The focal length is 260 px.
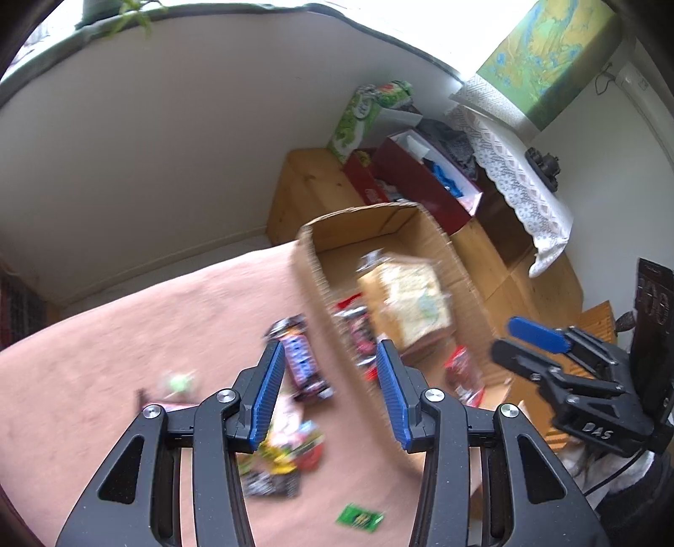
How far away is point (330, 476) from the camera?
0.195 meters

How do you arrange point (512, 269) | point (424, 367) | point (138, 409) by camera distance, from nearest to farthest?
point (138, 409) < point (424, 367) < point (512, 269)

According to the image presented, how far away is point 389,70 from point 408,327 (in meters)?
0.722

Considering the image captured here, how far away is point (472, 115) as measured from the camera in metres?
0.777

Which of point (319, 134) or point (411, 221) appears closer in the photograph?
point (411, 221)

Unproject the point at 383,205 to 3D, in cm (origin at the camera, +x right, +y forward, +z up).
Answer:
(5.7, 27.1, 8.1)

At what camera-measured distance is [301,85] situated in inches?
19.76

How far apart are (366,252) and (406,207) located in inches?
2.89

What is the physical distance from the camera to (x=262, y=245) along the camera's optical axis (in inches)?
41.44

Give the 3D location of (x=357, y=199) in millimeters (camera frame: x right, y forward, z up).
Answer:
(73, 723, 232)

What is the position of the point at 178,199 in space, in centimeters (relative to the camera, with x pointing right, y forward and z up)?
(-44.1, 63.0, 23.2)

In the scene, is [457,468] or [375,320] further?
[375,320]

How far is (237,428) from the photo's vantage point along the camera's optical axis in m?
0.065

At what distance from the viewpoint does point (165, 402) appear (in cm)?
17.4

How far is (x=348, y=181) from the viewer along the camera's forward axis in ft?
2.435

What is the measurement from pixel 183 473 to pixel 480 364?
0.347 meters

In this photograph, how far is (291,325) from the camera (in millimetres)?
238

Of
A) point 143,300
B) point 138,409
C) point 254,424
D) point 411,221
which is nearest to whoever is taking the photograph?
point 254,424

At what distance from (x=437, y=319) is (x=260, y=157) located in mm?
659

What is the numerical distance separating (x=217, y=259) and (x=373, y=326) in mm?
882

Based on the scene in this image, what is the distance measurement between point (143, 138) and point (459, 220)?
79.3cm

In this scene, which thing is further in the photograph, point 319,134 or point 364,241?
point 319,134

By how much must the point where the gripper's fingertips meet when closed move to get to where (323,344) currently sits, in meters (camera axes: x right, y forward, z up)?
(-0.008, 0.121, -0.029)

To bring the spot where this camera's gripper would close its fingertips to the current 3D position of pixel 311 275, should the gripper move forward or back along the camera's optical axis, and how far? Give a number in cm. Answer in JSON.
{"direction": "forward", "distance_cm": 8.8}

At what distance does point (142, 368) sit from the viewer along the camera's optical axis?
0.176 metres

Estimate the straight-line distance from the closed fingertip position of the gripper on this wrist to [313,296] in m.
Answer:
0.107

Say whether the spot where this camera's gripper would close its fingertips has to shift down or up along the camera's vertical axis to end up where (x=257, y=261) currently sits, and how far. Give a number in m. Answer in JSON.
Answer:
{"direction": "up", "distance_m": 0.054}
